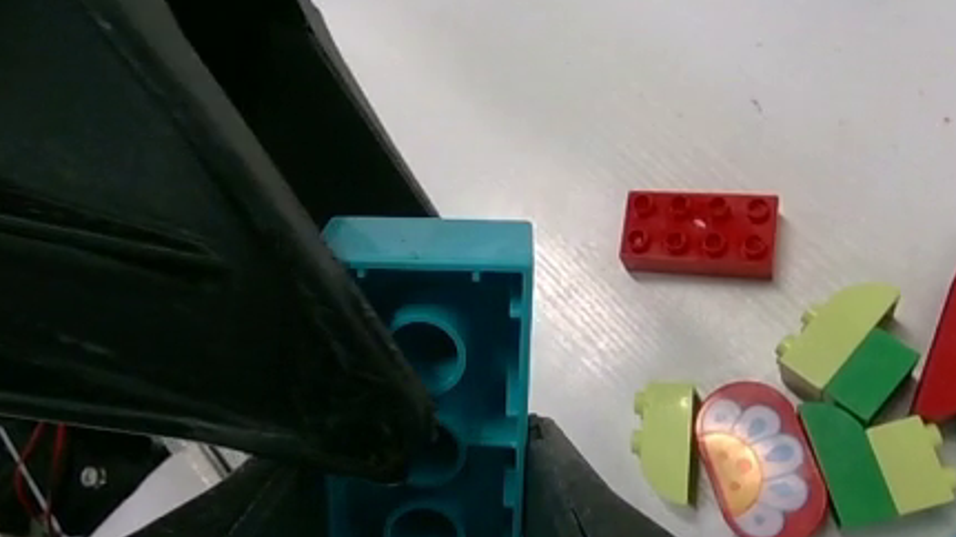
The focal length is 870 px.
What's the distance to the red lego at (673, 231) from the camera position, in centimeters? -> 37 centimeters or so.
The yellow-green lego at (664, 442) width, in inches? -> Something like 1 inch.
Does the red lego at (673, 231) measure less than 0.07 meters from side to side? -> Yes.
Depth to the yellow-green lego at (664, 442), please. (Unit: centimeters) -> The yellow-green lego at (664, 442) sits about 34 centimeters away.
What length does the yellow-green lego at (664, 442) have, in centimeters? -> About 4 centimeters, I think.
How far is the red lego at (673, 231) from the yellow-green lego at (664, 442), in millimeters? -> It comes to 91 millimeters.
